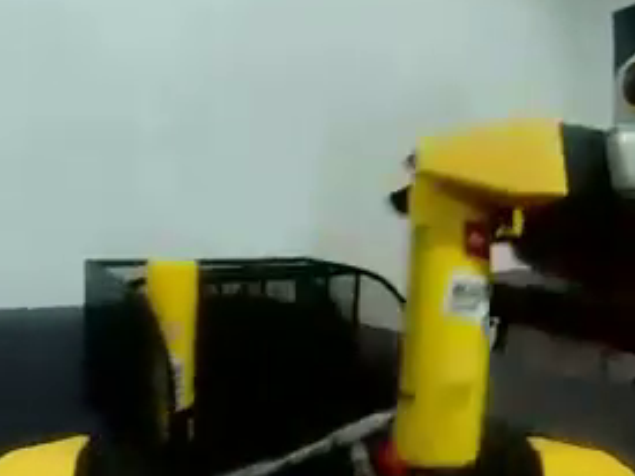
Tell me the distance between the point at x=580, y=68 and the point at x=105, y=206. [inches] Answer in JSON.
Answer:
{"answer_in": 71.1}
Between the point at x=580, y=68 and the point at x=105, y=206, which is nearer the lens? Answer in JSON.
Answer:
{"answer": "point at x=105, y=206"}
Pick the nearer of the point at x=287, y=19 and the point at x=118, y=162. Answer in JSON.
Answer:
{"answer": "point at x=118, y=162"}
